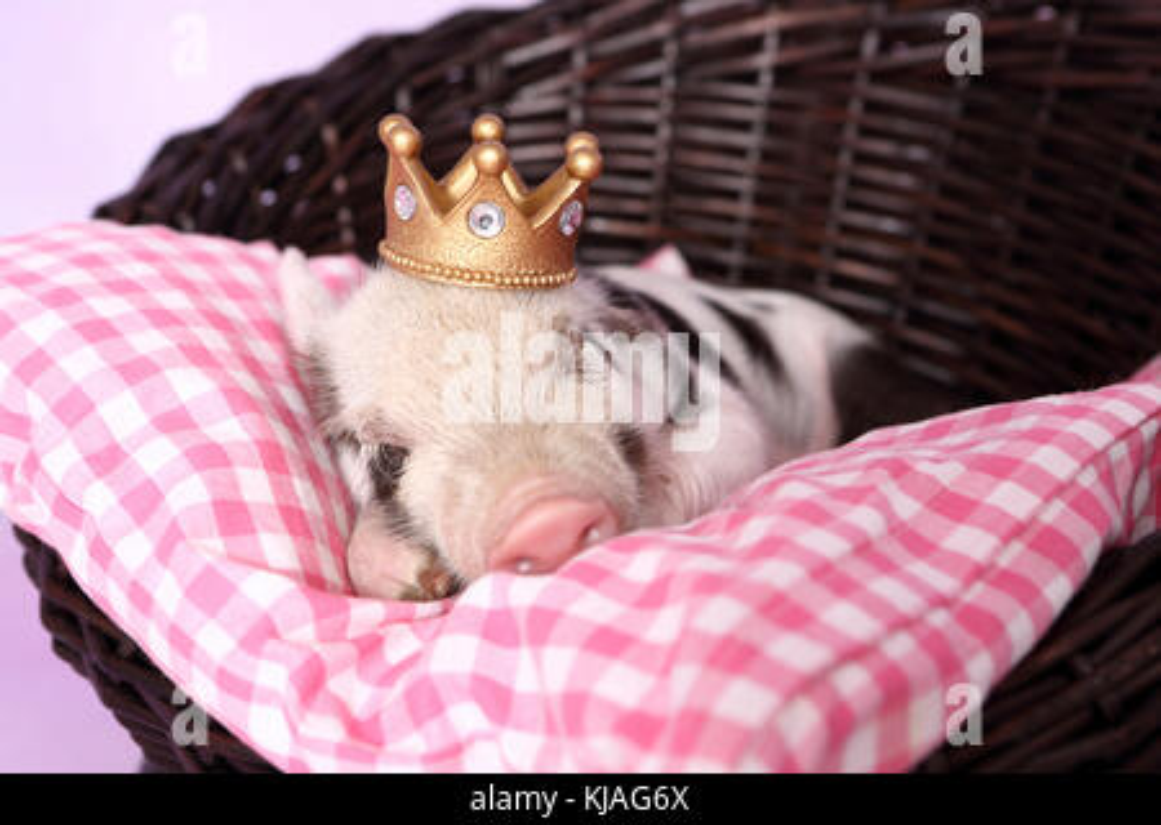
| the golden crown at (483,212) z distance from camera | 0.46 meters |
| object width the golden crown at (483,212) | 0.06 meters |
